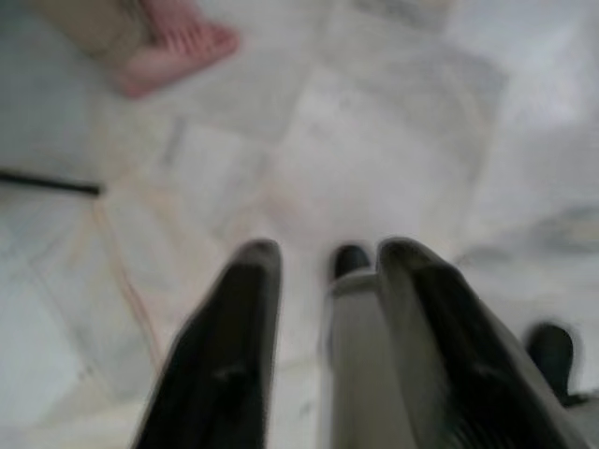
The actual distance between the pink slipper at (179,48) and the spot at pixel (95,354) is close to twenty-three inches.
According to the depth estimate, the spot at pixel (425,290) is three inches from the camera.
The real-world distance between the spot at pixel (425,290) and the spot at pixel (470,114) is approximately twenty-five inches.
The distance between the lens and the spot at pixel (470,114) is twenty-five inches.
